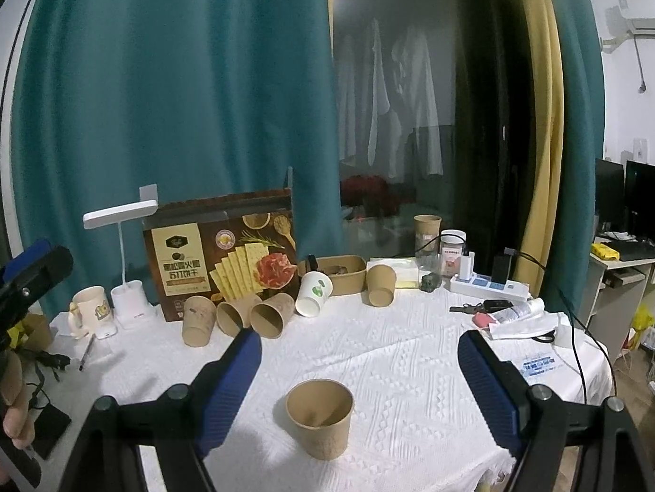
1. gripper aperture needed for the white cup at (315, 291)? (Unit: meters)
I'd estimate 0.063 m.
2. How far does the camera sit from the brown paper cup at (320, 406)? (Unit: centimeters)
The camera is 31.8 cm from the brown paper cup at (320, 406).
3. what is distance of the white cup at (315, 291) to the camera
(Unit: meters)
0.603 m from the camera.
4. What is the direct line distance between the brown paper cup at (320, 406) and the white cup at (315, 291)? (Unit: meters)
Just about 0.307 m.
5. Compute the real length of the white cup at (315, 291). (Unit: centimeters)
Somewhere around 10.2 cm.
